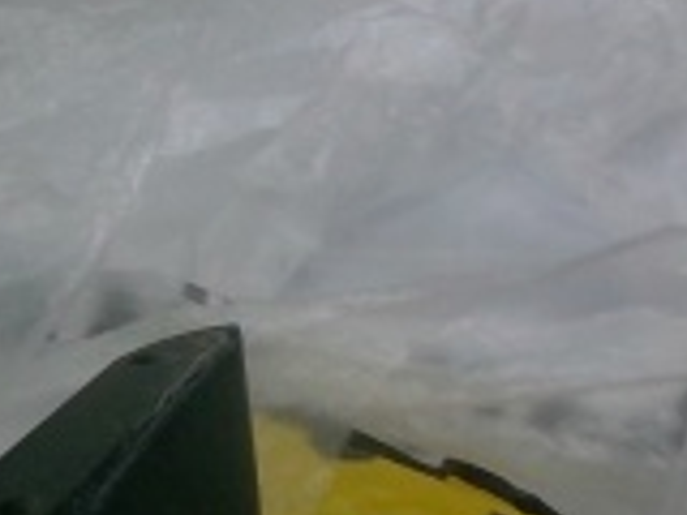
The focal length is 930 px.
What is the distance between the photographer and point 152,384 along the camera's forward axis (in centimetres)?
9.1

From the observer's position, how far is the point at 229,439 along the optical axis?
9.9cm

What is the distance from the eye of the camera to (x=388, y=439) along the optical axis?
0.157m

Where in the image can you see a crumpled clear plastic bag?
[560,156]

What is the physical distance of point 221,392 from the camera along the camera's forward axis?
9.7 centimetres

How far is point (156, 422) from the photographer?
3.29 inches
